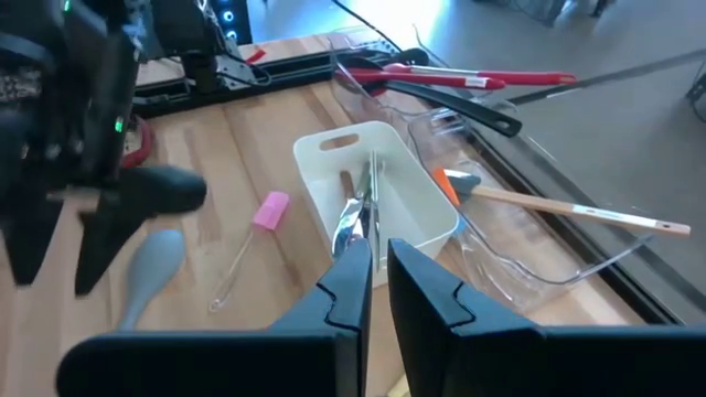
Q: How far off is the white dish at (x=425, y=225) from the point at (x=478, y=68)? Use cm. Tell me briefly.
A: Estimated: 221.6 centimetres.
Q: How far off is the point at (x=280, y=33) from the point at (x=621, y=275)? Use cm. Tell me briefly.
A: Estimated: 228.3 centimetres.
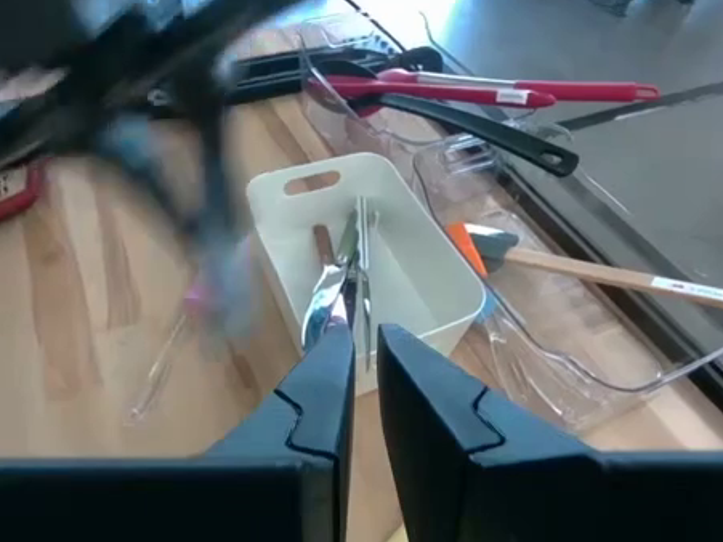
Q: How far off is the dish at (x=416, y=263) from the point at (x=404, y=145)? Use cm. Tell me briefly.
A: Estimated: 20.4 centimetres.
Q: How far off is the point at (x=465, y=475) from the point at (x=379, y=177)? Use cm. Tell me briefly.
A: Estimated: 44.5 centimetres.
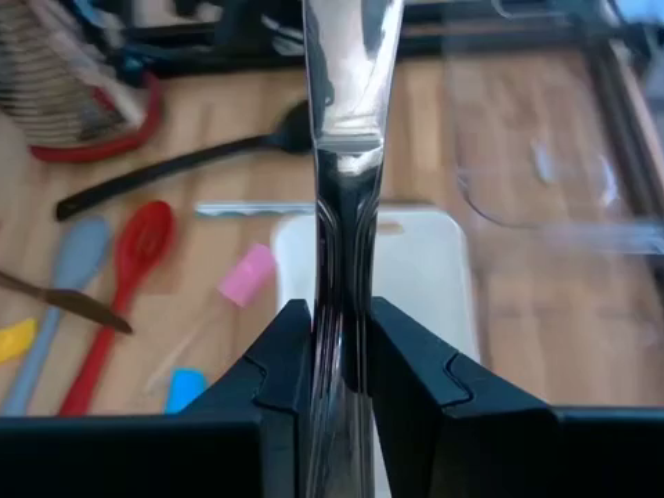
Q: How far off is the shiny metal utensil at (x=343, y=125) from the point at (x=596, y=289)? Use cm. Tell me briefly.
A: Estimated: 36.7 centimetres.
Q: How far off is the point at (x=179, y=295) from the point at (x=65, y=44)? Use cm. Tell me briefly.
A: Estimated: 25.2 centimetres.
